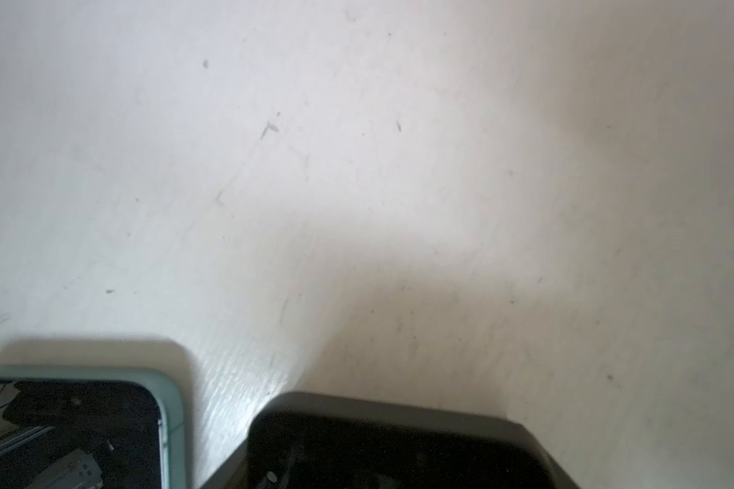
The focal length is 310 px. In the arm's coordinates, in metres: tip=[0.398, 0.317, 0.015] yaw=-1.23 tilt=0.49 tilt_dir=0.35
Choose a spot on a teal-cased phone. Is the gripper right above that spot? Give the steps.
Teal-cased phone: at (58, 452)
Going straight down, the gripper lands at: (387, 439)
Offset right in the image ≈ -0.104 m
Offset up in the image ≈ -0.003 m
Image right, in the arm's axes = (cos(yaw), sin(yaw)) = (cos(-1.23), sin(-1.23)) = (0.334, -0.942)
Image up, in the arm's axes = (-sin(yaw), cos(yaw)) = (0.942, 0.334)
Move = offset right × image right + offset up × image up = -0.104 × (0.334, -0.942) + (-0.003) × (0.942, 0.334) = (-0.038, 0.097) m
Goal = tip + move = (0.398, 0.317) + (-0.038, 0.097) = (0.360, 0.414) m
Distance to move = √((-0.038)² + 0.097²) = 0.104 m
Lined up (within 0.02 m)? 0.104 ≥ 0.02, so no
